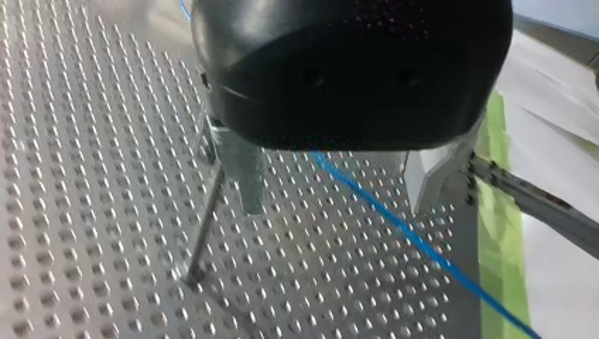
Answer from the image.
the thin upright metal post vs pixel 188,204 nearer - the thin upright metal post
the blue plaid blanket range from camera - not found
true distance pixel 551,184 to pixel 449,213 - 216 mm
